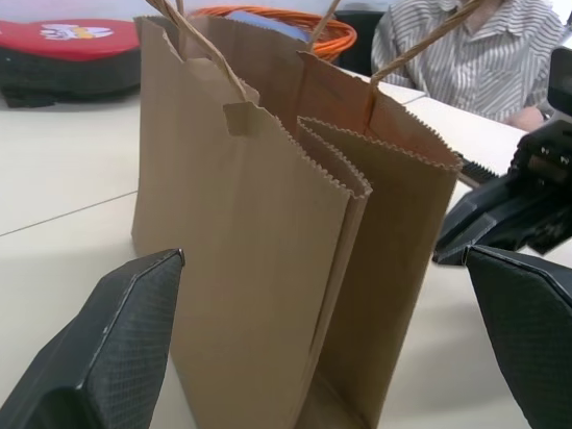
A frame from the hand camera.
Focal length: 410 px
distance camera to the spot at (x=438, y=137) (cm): 14.3
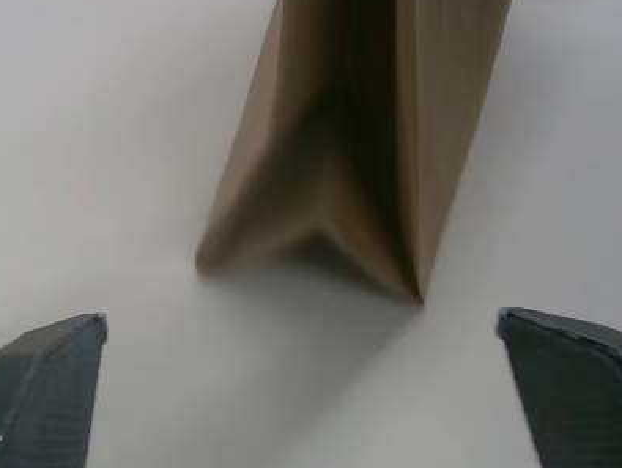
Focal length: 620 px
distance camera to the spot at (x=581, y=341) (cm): 8.3
